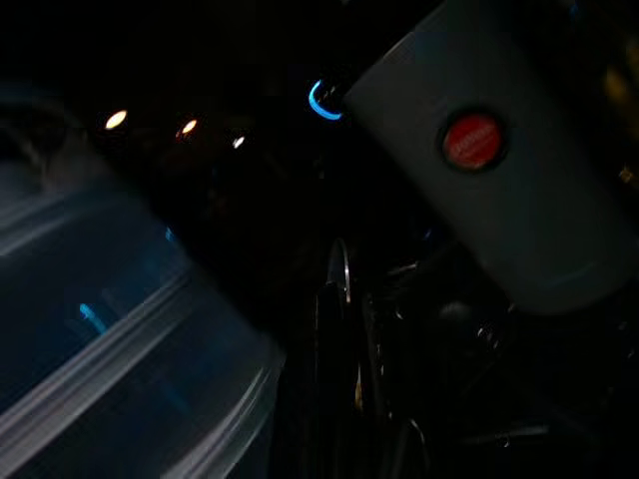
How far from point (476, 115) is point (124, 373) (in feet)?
1.026

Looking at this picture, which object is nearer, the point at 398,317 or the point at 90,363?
the point at 398,317

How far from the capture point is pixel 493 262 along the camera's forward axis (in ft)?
1.132

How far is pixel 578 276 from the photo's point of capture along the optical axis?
12.46 inches

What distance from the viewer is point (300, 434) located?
0.066 metres

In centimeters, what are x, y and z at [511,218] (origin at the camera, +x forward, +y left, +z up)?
(31.1, -14.4, 1.5)

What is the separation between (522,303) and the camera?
1.173 feet

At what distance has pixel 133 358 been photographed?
0.970 feet

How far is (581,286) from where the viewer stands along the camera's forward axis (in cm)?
31.8

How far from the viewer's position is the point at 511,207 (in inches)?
12.10

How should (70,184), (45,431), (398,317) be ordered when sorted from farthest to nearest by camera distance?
(70,184) > (45,431) > (398,317)

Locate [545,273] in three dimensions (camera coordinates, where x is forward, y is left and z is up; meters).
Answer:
(0.323, -0.177, -0.029)

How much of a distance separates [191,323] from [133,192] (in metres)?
0.137

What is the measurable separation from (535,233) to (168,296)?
0.957ft

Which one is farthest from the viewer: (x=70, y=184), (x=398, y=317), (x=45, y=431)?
(x=70, y=184)

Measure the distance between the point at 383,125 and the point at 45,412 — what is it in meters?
0.311

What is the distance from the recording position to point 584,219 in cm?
30.8

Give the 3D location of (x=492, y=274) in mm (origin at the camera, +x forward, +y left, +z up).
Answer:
(360, -150, -33)

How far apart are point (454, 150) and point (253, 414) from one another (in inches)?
10.09

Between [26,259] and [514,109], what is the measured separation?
356mm

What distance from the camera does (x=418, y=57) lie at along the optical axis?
11.35 inches

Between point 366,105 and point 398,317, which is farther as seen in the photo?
point 366,105
